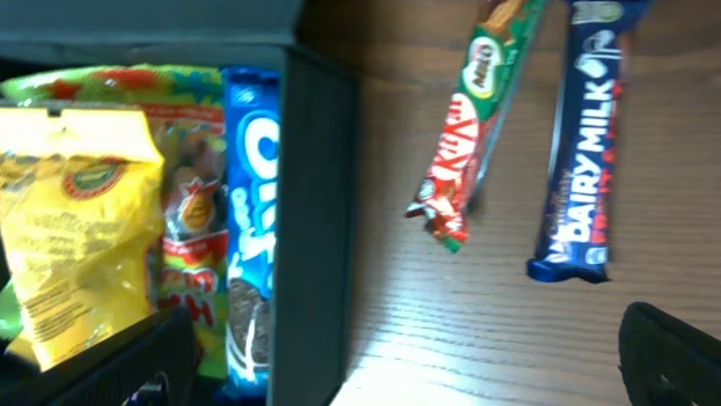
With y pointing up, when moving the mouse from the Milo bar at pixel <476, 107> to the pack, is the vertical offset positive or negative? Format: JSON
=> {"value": "negative"}
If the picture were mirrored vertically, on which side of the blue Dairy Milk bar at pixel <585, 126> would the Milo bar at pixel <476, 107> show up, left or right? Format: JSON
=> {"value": "left"}
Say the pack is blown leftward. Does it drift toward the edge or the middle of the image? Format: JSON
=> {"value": "the edge"}
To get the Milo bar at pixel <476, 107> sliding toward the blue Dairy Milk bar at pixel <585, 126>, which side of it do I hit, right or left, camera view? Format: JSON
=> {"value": "left"}
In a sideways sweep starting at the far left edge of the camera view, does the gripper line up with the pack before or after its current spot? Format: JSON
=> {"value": "before"}
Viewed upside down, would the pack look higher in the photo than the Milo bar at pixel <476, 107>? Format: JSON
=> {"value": "yes"}
